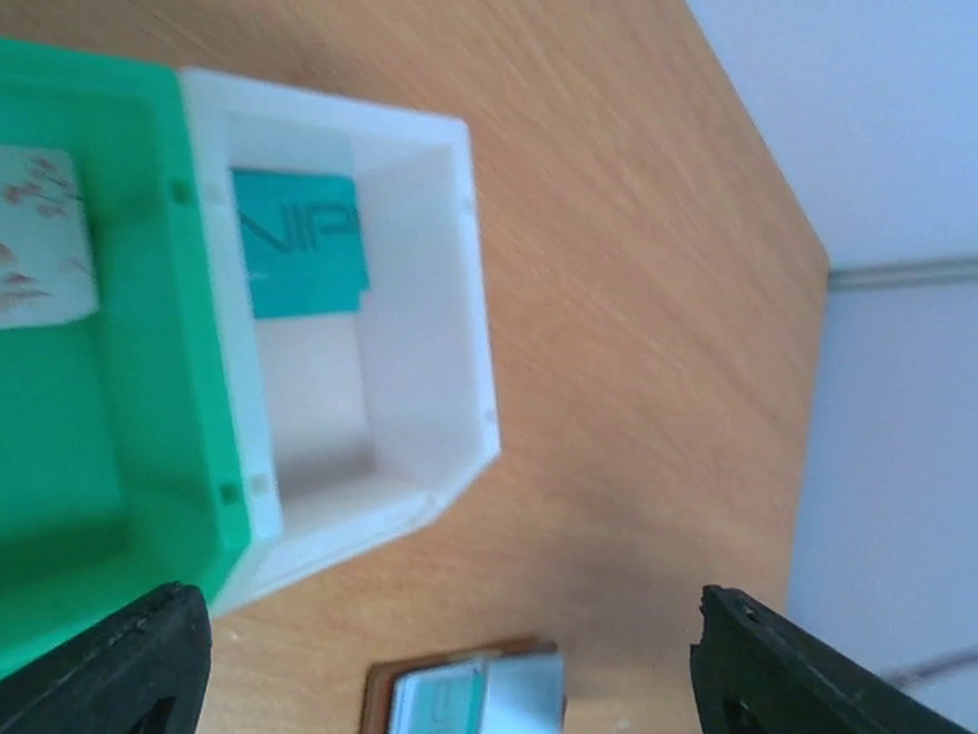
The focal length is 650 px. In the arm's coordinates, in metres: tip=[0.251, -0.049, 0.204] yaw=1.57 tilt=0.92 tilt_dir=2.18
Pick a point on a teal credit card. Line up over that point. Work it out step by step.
Teal credit card: pixel (302, 231)
Spot straight below the gripper: (55, 491)
Error right in the picture ≈ 0.088 m
Error up in the picture ≈ 0.107 m
Picture right, in the arm's axes = (cos(yaw), sin(yaw)) = (cos(1.57), sin(1.57)) = (0.001, 1.000)
Picture up, in the arm's axes = (-sin(yaw), cos(yaw)) = (-1.000, 0.001)
Move = error right · picture right + error up · picture up = 0.088 · (0.001, 1.000) + 0.107 · (-1.000, 0.001) = (-0.107, 0.088) m
Target = tip + move = (0.251, -0.049) + (-0.107, 0.088) = (0.144, 0.039) m
Distance to move = √((-0.107)² + 0.088²) = 0.139 m
Lined up before moving (within 0.02 m)? 0.139 ≥ 0.02, so no
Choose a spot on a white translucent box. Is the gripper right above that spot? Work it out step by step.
White translucent box: pixel (368, 416)
Spot straight below the gripper: (55, 491)
Error right in the picture ≈ 0.139 m
Error up in the picture ≈ 0.026 m
Picture right, in the arm's axes = (cos(yaw), sin(yaw)) = (cos(1.57), sin(1.57)) = (0.001, 1.000)
Picture up, in the arm's axes = (-sin(yaw), cos(yaw)) = (-1.000, 0.001)
Move = error right · picture right + error up · picture up = 0.139 · (0.001, 1.000) + 0.026 · (-1.000, 0.001) = (-0.026, 0.139) m
Target = tip + move = (0.251, -0.049) + (-0.026, 0.139) = (0.225, 0.090) m
Distance to move = √((-0.026)² + 0.139²) = 0.141 m
Lined up (within 0.02 m)? 0.141 ≥ 0.02, so no
